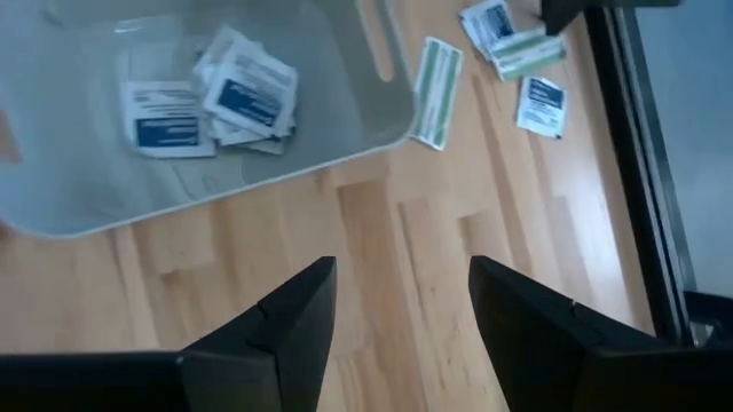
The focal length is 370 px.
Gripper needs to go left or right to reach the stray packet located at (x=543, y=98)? Right
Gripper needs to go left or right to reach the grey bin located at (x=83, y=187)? Left
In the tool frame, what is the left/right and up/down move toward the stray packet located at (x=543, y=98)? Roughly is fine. 14 centimeters right, 3 centimeters up
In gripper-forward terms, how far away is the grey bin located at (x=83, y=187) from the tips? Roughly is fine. Approx. 11 centimeters
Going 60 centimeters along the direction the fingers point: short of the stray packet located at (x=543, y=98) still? No
